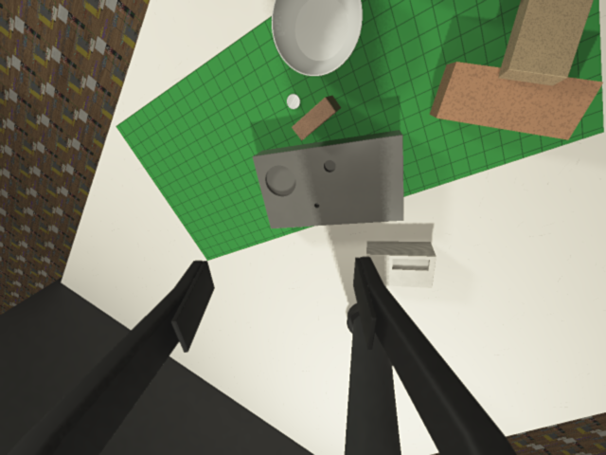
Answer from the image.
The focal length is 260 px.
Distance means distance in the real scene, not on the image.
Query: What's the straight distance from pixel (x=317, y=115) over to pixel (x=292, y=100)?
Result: 80 mm.
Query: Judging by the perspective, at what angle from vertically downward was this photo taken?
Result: 31 degrees.
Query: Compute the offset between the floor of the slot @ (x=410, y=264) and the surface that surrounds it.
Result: 6 mm.
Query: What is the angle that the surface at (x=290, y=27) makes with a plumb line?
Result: 45 degrees.
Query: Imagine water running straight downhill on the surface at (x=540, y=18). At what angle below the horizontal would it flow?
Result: 21 degrees.
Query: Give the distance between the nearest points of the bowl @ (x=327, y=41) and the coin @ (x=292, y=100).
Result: 38 mm.
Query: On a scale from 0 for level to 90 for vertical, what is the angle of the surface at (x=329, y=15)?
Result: 0 degrees.
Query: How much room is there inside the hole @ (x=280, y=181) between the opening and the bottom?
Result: 7 mm.
